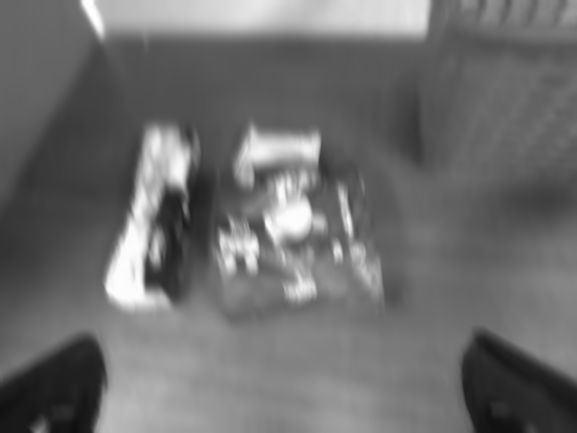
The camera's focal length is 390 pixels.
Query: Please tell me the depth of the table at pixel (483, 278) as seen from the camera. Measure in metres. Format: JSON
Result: {"value_m": 0.500}
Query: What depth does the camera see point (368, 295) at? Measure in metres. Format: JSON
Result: {"value_m": 0.456}
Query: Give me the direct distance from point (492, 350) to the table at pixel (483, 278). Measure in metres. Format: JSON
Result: {"value_m": 0.468}
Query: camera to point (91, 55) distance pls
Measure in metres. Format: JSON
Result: {"value_m": 0.797}
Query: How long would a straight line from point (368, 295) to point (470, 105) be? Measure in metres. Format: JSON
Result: {"value_m": 0.240}
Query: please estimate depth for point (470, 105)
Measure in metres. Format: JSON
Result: {"value_m": 0.420}
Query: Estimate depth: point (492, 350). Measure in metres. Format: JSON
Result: {"value_m": 0.084}
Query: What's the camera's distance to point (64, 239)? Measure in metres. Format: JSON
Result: {"value_m": 0.580}
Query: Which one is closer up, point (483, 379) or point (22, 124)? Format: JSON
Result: {"value": "point (483, 379)"}
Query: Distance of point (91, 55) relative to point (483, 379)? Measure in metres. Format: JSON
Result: {"value_m": 0.915}
